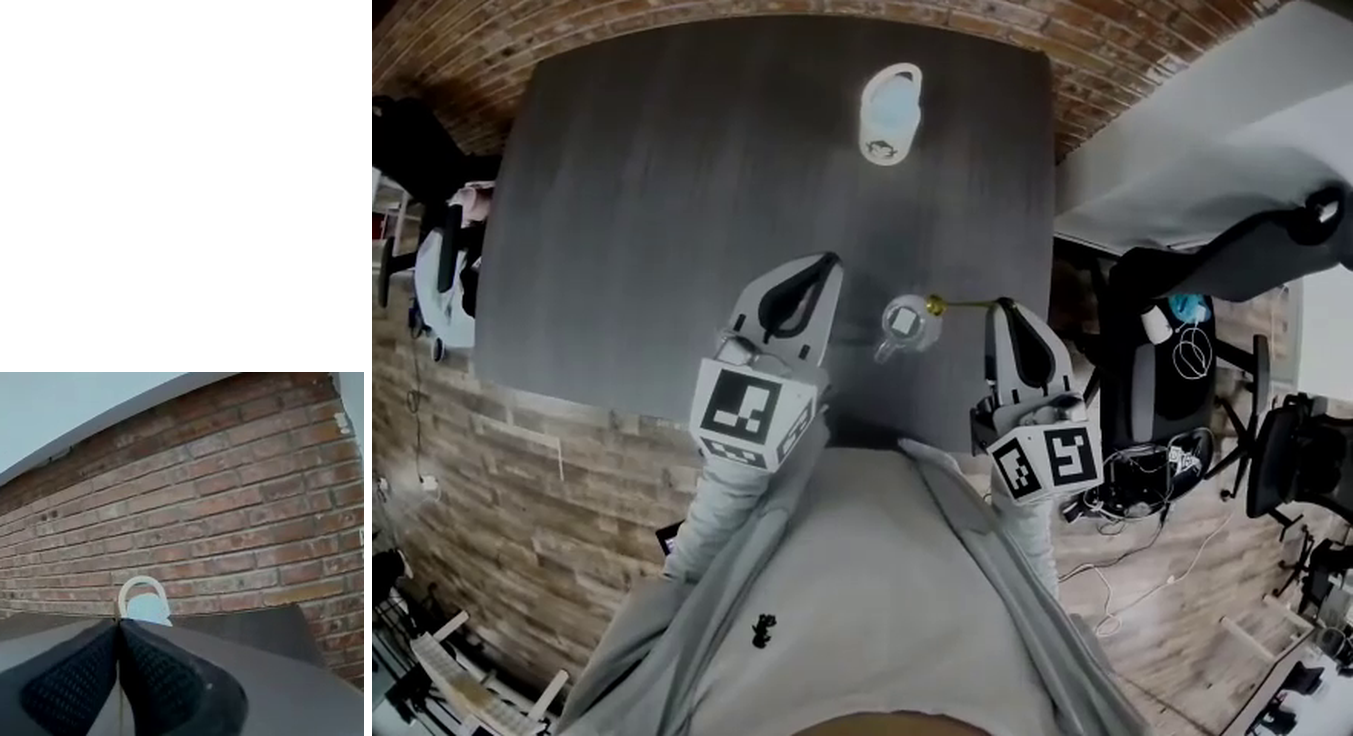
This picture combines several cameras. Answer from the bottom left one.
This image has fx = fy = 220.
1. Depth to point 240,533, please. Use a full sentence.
By my estimate, point 240,533 is 63.2 cm from the camera.
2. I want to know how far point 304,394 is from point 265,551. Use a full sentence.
The estimated distance from point 265,551 to point 304,394 is 44.9 cm.
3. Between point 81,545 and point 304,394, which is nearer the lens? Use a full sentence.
Measured from the camera, the closer of point 304,394 and point 81,545 is point 304,394.
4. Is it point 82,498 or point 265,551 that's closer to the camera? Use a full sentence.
Checking point 82,498 against point 265,551, the one with less depth is point 265,551.
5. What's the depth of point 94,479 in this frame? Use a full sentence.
The distance from the camera to point 94,479 comes out to 71.0 cm.
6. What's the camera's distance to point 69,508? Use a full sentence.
The z-distance from the camera to point 69,508 is 76.1 cm.
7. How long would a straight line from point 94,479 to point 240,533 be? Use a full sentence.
The distance from point 94,479 to point 240,533 is 52.2 cm.
